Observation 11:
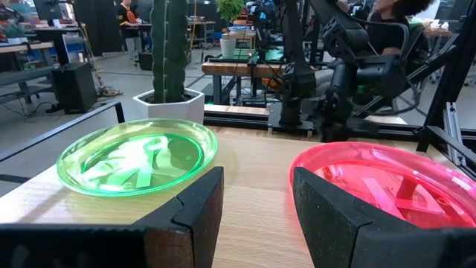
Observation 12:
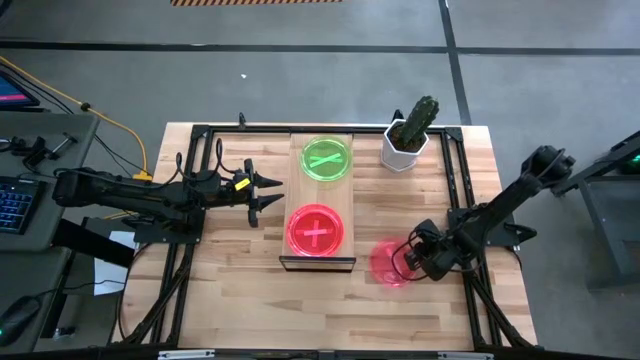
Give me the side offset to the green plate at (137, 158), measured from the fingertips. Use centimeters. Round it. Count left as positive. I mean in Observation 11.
+13
